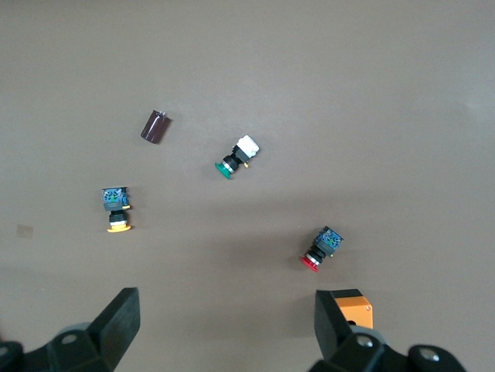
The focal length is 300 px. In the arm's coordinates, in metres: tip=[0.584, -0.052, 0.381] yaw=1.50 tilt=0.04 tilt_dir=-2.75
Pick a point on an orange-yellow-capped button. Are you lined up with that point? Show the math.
Orange-yellow-capped button: pixel (117, 208)
Going straight down, the gripper lands at: (245, 203)
Gap right in the picture ≈ -0.223 m
Gap up in the picture ≈ -0.004 m
Picture right, in the arm's axes = (cos(yaw), sin(yaw)) = (cos(1.50), sin(1.50)) = (0.071, 0.997)
Picture up, in the arm's axes = (-sin(yaw), cos(yaw)) = (-0.997, 0.071)
Move = gap right × picture right + gap up × picture up = -0.223 × (0.071, 0.997) + (-0.004) × (-0.997, 0.071) = (-0.012, -0.223) m
Target = tip + move = (0.584, -0.052) + (-0.012, -0.223) = (0.572, -0.275) m
Length of the move = √((-0.012)² + (-0.223)²) = 0.223 m
Lined up (within 0.02 m)? 0.223 ≥ 0.02, so no
